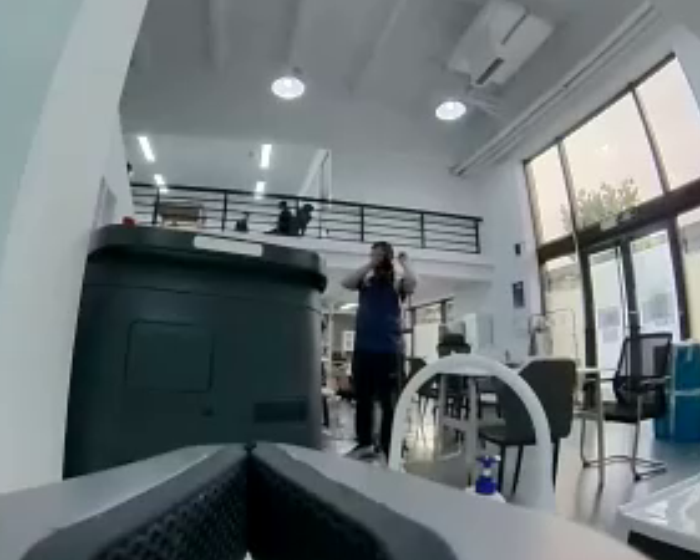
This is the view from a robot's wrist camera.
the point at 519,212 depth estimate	252.4 inches
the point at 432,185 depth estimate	277.8 inches
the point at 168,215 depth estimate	226.7 inches
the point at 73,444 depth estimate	20.6 inches
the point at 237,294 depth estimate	27.6 inches
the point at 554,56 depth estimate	192.8 inches
